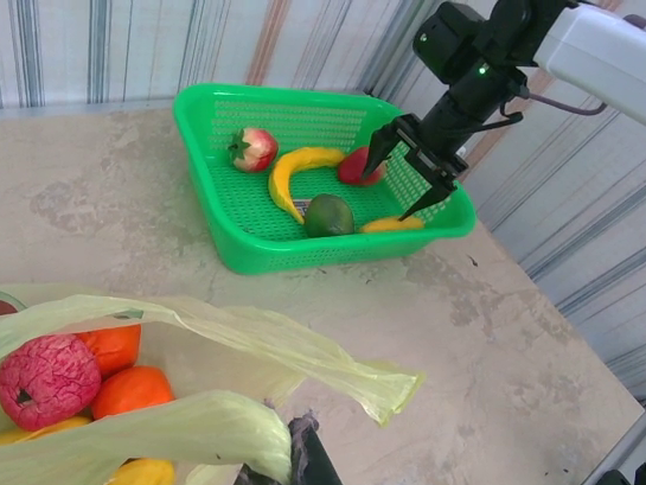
Prompt: is the red fruit at [253, 148] less than 4 centimeters across
Write 1 for yes and 0 for no.
Response: 0

Prompt: Is the yellow banana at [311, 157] sitting left or right of the green basket at [213, 117] in the photo?
Response: Right.

Prompt: Compared with the yellow banana, is the plastic bag at [210, 364] on the right or the left in the picture?
Response: Left.

Prompt: Does sliding the plastic bag at [210, 364] across to the yellow banana bring it closer to the camera or take it farther from the camera?
Response: Farther.

Prompt: Camera directions only: what left/right, up/down and forward/back move takes the plastic bag at [210, 364] to the red fruit at [253, 148]?
Response: 2.9 centimeters right, 24.8 centimeters up and 17.8 centimeters forward.

